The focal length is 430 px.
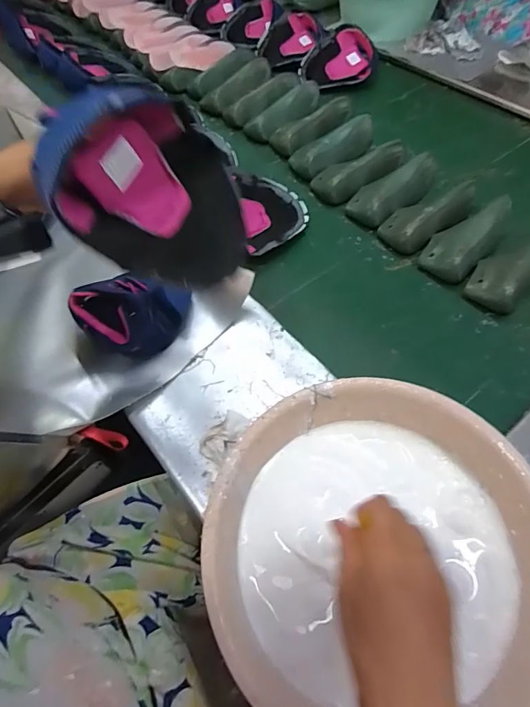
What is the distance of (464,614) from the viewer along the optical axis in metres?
0.403

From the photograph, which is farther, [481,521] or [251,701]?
[481,521]

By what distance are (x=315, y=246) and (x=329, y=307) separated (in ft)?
0.478

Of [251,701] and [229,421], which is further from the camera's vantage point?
[229,421]

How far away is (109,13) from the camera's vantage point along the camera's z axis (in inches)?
49.68

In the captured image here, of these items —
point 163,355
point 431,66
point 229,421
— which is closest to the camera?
point 229,421

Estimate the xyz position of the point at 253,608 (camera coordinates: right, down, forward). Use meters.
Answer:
(-0.011, 0.239, 0.410)

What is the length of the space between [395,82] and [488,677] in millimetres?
1191

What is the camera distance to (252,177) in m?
0.787

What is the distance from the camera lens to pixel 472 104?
1006 mm

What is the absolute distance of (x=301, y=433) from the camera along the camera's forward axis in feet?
1.587

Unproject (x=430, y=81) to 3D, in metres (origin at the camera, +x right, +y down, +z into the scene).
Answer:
(0.420, -0.692, 1.060)

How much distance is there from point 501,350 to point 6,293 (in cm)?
79.6

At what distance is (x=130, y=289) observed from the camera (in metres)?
0.622

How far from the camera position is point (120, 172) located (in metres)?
0.348

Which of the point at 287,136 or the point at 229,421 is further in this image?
the point at 287,136

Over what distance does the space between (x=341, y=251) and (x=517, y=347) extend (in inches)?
13.00

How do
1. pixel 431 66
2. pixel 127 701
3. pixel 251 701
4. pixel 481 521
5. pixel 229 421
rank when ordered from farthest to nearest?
1. pixel 431 66
2. pixel 229 421
3. pixel 481 521
4. pixel 251 701
5. pixel 127 701

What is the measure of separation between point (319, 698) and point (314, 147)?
87.9 centimetres

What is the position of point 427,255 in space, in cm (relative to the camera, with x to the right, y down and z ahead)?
(27.8, -16.9, 73.1)

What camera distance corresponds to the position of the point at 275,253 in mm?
770

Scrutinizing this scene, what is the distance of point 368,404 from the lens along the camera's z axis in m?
0.476

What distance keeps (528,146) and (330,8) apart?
2.622ft
